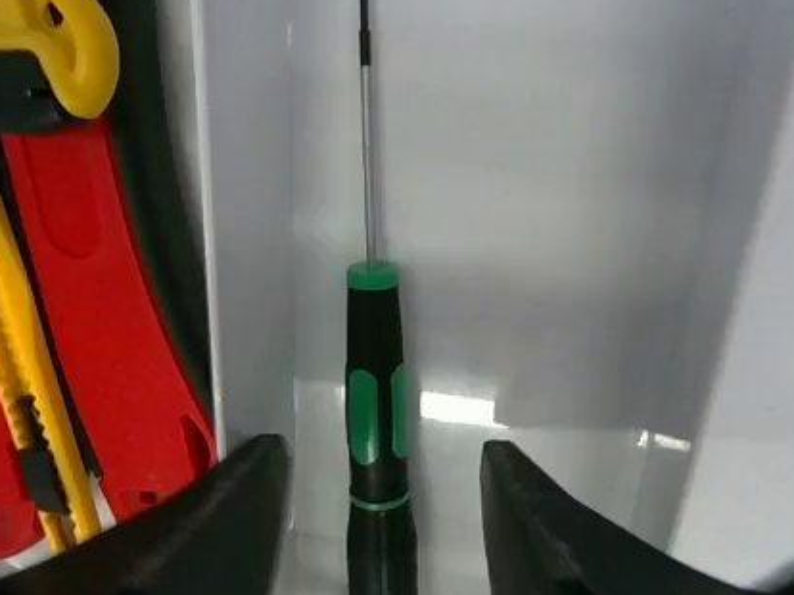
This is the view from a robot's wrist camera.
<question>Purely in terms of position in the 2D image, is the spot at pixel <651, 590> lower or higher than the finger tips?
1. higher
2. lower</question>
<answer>2. lower</answer>
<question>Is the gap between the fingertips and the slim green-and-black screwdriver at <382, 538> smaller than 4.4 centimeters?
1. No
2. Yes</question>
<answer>2. Yes</answer>
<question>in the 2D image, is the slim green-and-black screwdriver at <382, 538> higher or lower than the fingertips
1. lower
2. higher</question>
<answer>1. lower</answer>
